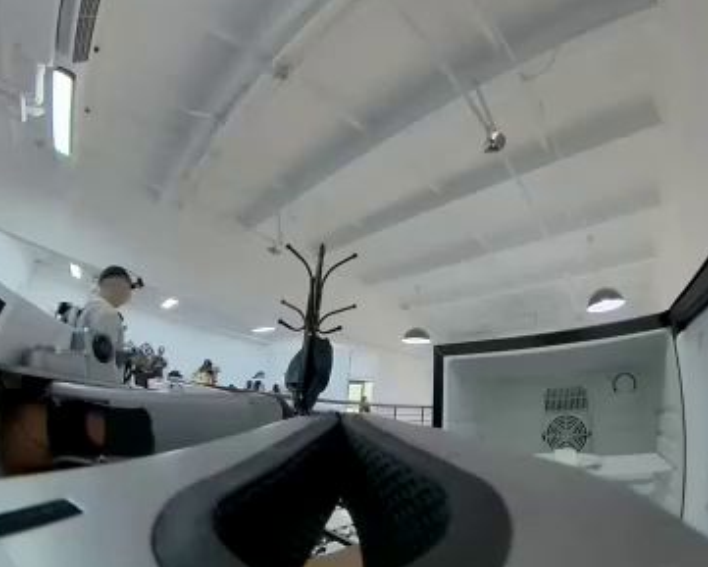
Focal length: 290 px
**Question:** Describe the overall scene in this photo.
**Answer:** A low, upward-tilted view shows a large bright room with a white beamed ceiling and hanging lamps. A dark stand with curved hooks rises near the middle, an open white-lined compartment with a fan grille is on the right, and a person in a dark cap is on the left. Dark textured gripper fingers fill the bottom of the view.

**Question:** What is the distance between the camera and the coat stand at pixel (316, 314), in meters?
**Answer:** Approximately 1.69 metres

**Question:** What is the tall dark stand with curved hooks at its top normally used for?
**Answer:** It is used for hanging up coats, hats and bags.

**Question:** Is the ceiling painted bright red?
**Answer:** No, it's white.

